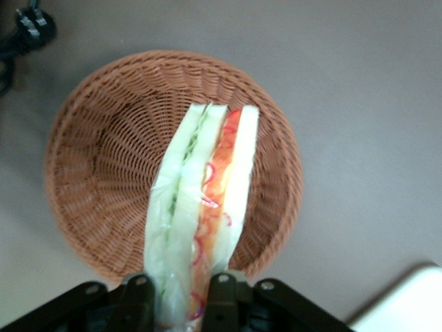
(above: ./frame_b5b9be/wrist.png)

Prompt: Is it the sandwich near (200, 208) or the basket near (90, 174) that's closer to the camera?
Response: sandwich

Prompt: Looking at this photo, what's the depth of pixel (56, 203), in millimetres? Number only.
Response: 311

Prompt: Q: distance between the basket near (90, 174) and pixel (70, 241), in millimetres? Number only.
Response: 85

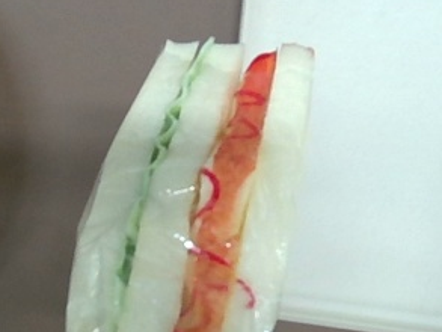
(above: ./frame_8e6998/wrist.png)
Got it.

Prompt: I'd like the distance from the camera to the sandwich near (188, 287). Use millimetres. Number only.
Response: 126

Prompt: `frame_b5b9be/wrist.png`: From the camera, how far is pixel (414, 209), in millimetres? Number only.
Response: 361

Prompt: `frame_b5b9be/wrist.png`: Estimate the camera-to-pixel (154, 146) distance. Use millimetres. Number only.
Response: 336

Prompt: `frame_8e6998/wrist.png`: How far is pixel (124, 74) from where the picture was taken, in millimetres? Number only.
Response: 428

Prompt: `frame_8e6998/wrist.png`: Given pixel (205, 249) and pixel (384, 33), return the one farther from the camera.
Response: pixel (384, 33)

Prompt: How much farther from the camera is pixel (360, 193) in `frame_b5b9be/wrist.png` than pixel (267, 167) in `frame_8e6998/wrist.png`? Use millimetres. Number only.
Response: 211

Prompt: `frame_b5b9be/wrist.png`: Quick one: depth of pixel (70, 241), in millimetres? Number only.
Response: 322

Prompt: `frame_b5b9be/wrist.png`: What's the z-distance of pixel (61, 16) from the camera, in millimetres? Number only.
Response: 318

